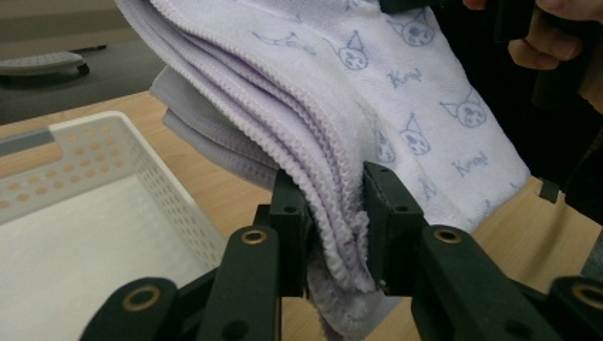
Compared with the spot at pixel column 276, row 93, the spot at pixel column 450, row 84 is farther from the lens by 0.092 meters.
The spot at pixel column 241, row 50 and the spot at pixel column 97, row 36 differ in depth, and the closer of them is the spot at pixel column 241, row 50.
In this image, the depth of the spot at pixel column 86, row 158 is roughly 0.327 meters.
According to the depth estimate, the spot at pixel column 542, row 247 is 0.351 meters from the camera.
